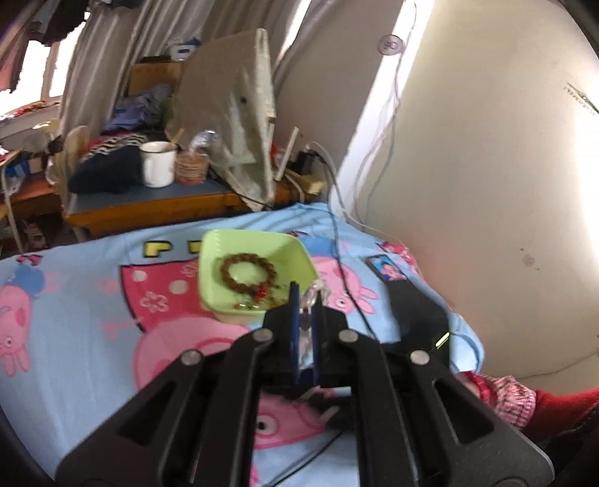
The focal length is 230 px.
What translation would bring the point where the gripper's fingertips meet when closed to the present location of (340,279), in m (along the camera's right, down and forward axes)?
(0.071, 0.047, 0.300)

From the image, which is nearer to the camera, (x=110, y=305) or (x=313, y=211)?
(x=110, y=305)

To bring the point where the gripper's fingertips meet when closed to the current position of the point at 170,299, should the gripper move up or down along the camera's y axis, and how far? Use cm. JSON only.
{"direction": "down", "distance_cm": 5.3}

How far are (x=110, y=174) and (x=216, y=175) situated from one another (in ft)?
0.86

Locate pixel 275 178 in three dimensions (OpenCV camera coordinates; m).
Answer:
(-0.078, -0.163, 0.632)

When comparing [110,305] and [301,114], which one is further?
[301,114]

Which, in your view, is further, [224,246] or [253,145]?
[253,145]

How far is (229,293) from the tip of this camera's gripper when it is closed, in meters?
0.22

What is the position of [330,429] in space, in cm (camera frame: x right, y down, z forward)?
(3.1, 22.2, 19.5)

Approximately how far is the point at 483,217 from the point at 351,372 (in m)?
0.61

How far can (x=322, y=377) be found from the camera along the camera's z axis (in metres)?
0.07

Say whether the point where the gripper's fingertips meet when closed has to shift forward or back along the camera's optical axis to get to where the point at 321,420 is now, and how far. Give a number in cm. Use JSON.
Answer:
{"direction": "forward", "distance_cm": 7.3}

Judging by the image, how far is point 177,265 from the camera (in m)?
0.33

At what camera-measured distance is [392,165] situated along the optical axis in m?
0.64

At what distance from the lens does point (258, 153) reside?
47.7 cm

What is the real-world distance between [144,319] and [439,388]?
315 millimetres

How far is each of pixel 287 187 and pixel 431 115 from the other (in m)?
0.47

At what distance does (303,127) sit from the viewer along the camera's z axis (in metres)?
0.70

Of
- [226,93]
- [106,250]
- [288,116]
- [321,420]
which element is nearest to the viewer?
[321,420]

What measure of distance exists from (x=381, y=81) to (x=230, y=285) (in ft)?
2.00

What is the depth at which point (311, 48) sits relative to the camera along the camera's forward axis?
1.972 ft

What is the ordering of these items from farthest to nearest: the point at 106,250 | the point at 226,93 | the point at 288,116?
the point at 288,116 → the point at 226,93 → the point at 106,250

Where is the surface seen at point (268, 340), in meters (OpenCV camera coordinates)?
(-0.012, 0.036, 0.075)

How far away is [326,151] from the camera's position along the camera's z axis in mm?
615

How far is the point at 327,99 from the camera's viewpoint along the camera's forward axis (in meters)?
0.61

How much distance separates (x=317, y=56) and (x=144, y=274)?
2.554ft

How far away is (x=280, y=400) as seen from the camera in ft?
0.70
